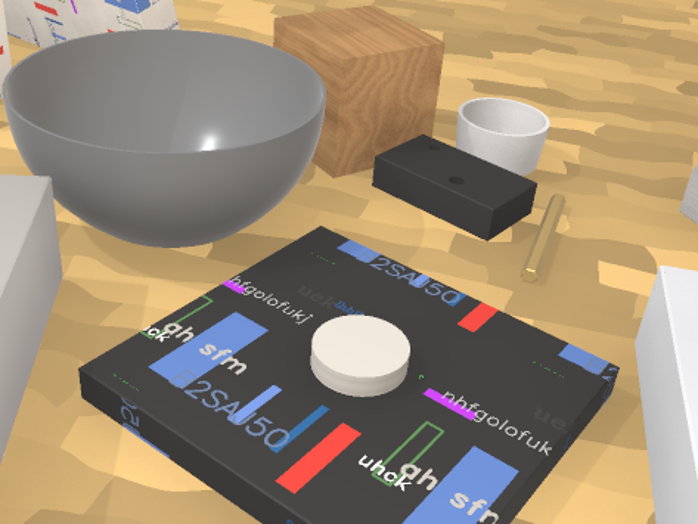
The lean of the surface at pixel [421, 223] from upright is 90 deg.
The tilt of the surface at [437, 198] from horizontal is 90 deg.
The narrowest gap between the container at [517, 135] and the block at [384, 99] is 11 millimetres.
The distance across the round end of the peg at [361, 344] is 29 millimetres.
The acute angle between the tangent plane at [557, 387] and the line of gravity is 90 deg.
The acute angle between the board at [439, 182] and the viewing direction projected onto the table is 52 deg.
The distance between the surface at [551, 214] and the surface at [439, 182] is 49 millimetres.
